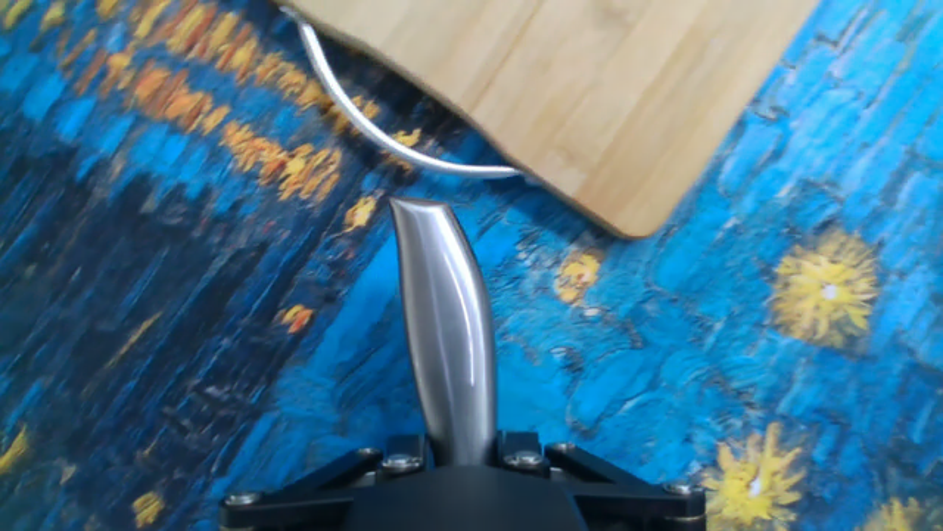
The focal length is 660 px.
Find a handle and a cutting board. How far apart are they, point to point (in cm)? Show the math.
Handle: at (447, 304), depth ≈ 16.3 cm
Cutting board: at (604, 87), depth ≈ 27.4 cm
Gap in the image plane ≈ 10.1 cm
Depth gap = 27.4 - 16.3 = 11.1 cm
Total distance = sqrt(gap in the image plane^2 + depth gap^2) = sqrt(10.1^2 + 11.1^2) = 15.0 cm
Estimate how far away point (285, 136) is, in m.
0.289
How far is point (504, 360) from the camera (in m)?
0.290
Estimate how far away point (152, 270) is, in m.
0.290
